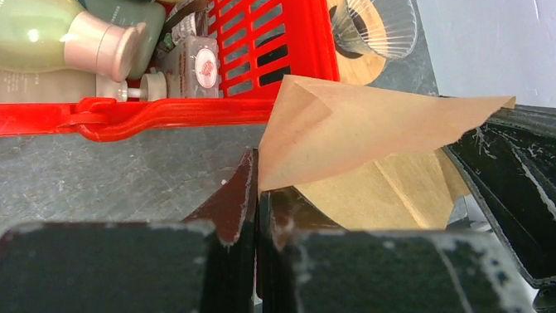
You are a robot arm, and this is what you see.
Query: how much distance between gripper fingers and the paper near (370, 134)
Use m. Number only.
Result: 0.046
